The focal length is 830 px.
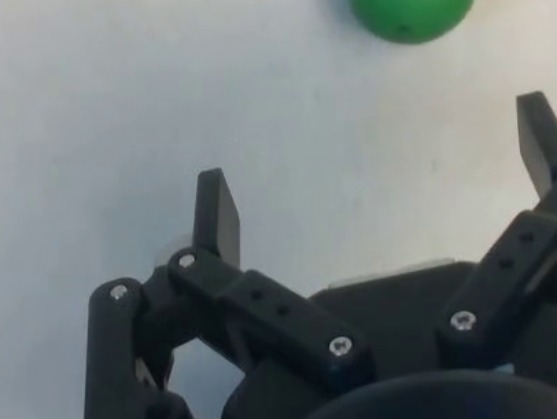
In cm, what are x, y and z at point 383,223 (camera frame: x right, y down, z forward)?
(4.6, 0.6, 36.9)

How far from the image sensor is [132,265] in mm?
387

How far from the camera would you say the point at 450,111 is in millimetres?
339

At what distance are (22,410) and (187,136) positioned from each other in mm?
194

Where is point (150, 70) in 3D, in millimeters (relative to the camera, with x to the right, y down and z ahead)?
(-51, -54, 334)

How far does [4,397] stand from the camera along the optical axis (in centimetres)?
43.8

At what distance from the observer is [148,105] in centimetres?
34.2

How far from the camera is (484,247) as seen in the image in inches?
14.76

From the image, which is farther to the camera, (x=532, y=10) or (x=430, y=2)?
(x=532, y=10)

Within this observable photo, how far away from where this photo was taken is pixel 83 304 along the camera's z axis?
40.1cm

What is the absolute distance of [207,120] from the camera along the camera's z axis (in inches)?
13.57

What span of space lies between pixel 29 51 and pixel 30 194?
67 mm

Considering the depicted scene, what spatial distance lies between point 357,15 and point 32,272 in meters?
0.199

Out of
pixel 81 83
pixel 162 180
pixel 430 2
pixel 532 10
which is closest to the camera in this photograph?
pixel 430 2

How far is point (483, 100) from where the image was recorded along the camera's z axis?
336 millimetres

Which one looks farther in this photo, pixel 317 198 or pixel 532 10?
pixel 317 198

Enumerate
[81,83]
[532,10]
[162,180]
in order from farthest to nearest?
[162,180]
[81,83]
[532,10]

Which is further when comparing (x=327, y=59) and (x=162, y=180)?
(x=162, y=180)

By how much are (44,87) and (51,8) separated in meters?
0.033

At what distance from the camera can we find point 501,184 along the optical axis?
35.7cm

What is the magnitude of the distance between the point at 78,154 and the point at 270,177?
0.082m

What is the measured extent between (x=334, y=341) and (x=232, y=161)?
0.729 feet

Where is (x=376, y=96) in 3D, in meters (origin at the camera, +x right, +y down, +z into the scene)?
(0.039, -0.045, 0.337)
